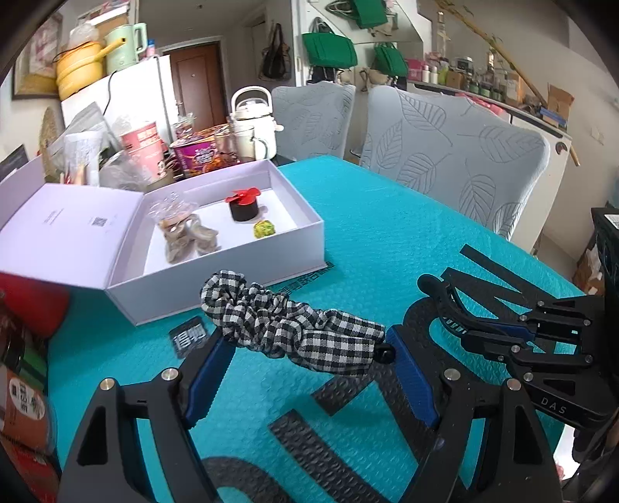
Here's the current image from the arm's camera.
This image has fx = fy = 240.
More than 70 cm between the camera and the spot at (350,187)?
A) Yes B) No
B

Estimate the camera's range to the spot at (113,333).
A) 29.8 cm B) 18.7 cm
B

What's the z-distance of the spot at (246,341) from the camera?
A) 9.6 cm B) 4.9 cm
A

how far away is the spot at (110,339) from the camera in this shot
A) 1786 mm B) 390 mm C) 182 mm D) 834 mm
C

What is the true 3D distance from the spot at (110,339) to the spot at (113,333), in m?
0.008 m.

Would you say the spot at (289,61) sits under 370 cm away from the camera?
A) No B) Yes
B

